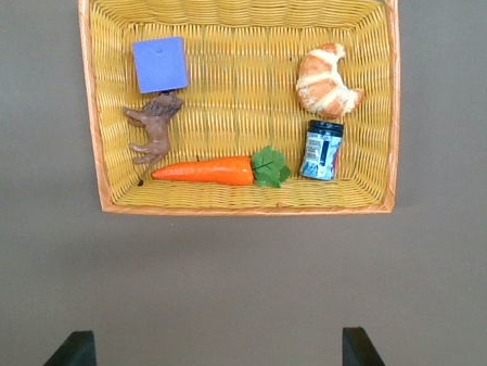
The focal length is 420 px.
Gripper-to-yellow basket at (92, 95) alignment offset, please. [m] Roughly is fine. Return JSON. Count right and up as positive.
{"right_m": -0.18, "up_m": 0.13}
Along the approach axis only, how far from the fingertips to the yellow basket at (92, 95)? [m] Roughly is fine. Return JSON.
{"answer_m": 0.38}
